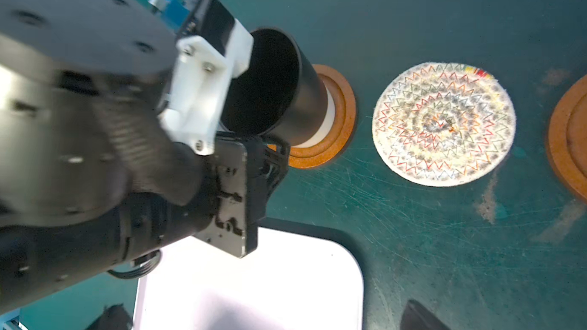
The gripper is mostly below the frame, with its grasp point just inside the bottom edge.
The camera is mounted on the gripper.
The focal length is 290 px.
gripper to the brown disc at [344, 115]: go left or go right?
right
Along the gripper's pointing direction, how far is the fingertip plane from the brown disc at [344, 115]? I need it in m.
0.219
